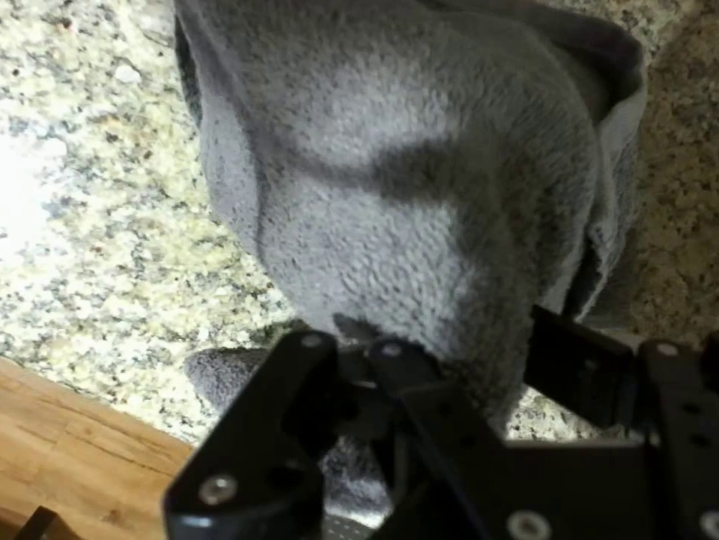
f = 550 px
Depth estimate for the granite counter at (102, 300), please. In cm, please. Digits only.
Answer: 33.3
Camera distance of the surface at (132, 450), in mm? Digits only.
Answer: 1264
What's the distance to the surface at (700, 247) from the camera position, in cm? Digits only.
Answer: 37.7
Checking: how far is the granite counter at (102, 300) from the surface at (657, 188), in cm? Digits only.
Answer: 36.6
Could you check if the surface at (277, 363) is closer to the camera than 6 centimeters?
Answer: no
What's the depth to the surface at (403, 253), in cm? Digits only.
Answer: 13.8
